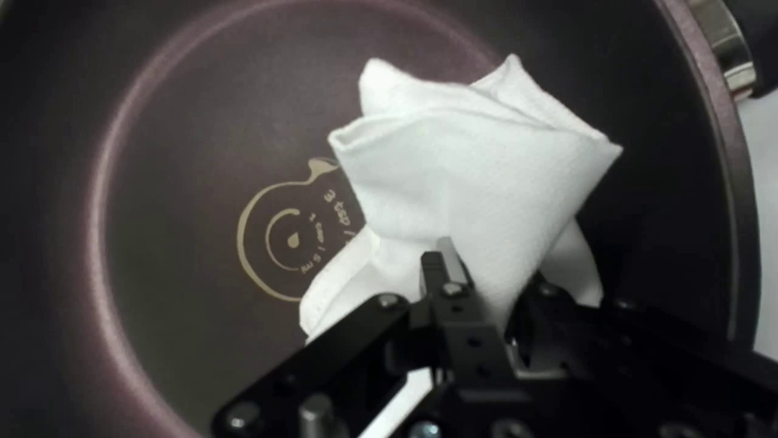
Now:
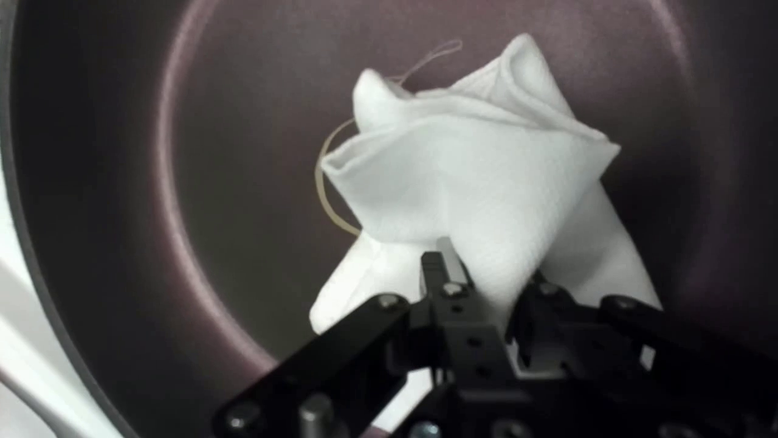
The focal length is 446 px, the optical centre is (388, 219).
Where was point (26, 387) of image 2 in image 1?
out of view
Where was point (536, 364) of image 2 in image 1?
on the gripper
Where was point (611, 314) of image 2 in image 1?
on the gripper
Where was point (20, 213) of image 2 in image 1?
out of view
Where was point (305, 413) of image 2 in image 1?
on the gripper
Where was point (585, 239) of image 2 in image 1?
hidden
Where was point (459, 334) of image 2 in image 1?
on the gripper
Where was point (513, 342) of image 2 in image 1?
on the gripper
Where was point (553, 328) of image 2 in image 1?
on the gripper
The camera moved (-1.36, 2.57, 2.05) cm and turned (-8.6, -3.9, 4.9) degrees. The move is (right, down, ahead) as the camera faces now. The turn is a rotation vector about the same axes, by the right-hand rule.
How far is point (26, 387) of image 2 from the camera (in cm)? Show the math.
In image 1: out of view, so can't triangulate
Depth by eye: about 31.0 cm
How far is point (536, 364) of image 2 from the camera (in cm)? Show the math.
In image 1: it moves with the camera, so can't triangulate
Depth by eye: about 12.2 cm
